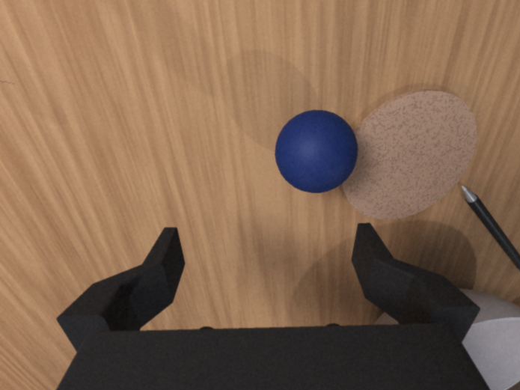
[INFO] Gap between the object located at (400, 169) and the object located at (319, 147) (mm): 11
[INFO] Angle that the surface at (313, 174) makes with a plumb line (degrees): 69
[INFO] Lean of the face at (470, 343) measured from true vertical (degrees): 42
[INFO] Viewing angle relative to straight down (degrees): 32
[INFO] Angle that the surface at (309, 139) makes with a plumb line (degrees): 41
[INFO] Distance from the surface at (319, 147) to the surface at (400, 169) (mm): 85
